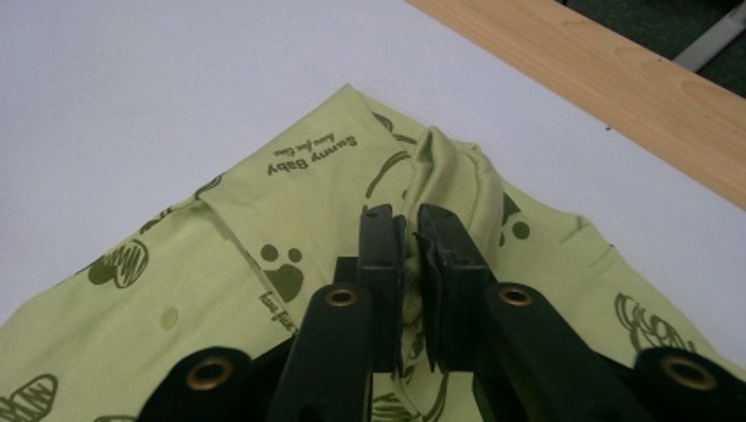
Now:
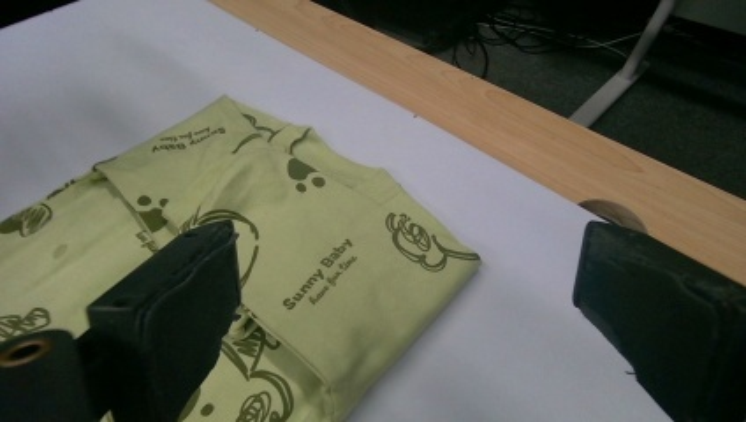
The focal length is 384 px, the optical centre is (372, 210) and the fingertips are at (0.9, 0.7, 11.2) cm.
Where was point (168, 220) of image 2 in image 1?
[302, 283]
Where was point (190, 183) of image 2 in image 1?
[326, 226]
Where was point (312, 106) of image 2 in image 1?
[464, 105]
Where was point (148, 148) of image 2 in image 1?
[262, 168]
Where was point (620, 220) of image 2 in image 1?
out of view
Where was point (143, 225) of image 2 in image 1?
[268, 286]
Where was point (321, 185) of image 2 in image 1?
[524, 236]
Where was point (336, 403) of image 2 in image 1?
out of view
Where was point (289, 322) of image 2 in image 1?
out of view
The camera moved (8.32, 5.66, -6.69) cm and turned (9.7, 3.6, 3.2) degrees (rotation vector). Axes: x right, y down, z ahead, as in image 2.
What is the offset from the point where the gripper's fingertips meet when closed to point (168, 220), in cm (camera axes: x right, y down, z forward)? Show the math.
In image 1: (302, 283)
Lens distortion: small
Corrected for the turn = (302, 283) rotated by (-9.7, -3.6, -3.2) degrees = (279, 360)
Shift in y = 360 - 220 = 140 px
Pixels from centre = 360 - 210 = 150 px
Depth = (focal length * move down - pixels from centre * move ahead) / shift = (384 * 5.66 - 150 * (-6.69)) / 140 = (2173.44 - (-1003.5)) / 140 = 3176.94 / 140 = 22.7 cm
Right of the camera = (x - centre x) * depth / focal length = (168 - 372) * 22.7 / 384 = -12.1 cm
Down from the camera = (y - centre y) * depth / focal length = (220 - 210) * 22.7 / 384 = 0.6 cm
Offset = (right, down, depth) - fingertips = (-12.1, 0.6, 22.7) - (0.9, 0.7, 11.2) = (-13.0, -0.1, 11.5) cm
Would the fingertips close on that exact spot? no
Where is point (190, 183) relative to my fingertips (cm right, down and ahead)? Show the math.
In image 1: (326, 226)
Lens distortion: small
Corrected for the turn = (326, 226) rotated by (-9.7, -3.6, -3.2) degrees = (303, 296)
Shift in x = 303 - 190 = 113 px
Pixels from centre = 303 - 372 = -69 px
Depth = (focal length * move right - pixels from centre * move ahead) / shift = (384 * 8.32 - (-69) * (-6.69)) / 113 = (3194.88 - 461.61) / 113 = 2733.27 / 113 = 24.2 cm
Right of the camera = (x - centre x) * depth / focal length = (190 - 372) * 24.2 / 384 = -11.5 cm
Down from the camera = (y - centre y) * depth / focal length = (183 - 210) * 24.2 / 384 = -1.7 cm
Offset = (right, down, depth) - fingertips = (-11.5, -1.7, 24.2) - (0.9, 0.7, 11.2) = (-12.4, -2.4, 13.0) cm
Would the fingertips close on that exact spot? no
